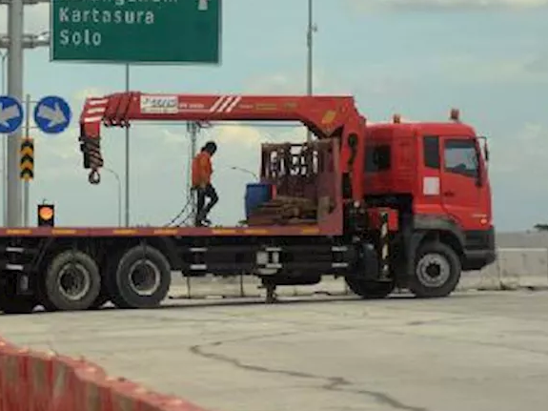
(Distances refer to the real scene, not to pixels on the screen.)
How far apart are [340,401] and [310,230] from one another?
664 inches

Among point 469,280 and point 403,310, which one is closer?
point 403,310

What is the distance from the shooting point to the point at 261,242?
103 feet

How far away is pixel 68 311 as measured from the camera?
29669 millimetres

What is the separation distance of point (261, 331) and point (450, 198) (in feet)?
31.1

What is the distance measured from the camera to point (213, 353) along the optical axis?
66.7 feet

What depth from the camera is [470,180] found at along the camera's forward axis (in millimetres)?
33025

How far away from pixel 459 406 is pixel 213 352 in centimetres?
632

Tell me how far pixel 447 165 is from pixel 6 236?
8189mm

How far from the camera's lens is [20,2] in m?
36.0

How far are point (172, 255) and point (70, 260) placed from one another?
1.90 meters

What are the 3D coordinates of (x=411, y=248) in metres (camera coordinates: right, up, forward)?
(2.41, -0.76, 32.53)

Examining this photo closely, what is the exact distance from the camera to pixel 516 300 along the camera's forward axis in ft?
105

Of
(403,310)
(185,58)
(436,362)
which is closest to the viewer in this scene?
(436,362)

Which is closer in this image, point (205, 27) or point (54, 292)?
point (54, 292)

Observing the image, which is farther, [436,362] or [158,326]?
[158,326]

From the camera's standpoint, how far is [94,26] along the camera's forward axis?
36.6 metres

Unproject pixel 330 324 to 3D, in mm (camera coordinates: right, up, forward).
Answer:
(768, -1630, 25193)

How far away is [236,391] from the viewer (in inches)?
629

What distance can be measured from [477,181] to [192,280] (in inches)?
260

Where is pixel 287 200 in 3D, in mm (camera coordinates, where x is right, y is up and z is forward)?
(236, 85, 32745)

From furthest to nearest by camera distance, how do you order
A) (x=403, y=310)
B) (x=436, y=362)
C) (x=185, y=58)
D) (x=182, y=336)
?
1. (x=185, y=58)
2. (x=403, y=310)
3. (x=182, y=336)
4. (x=436, y=362)

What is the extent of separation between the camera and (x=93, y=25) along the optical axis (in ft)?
120
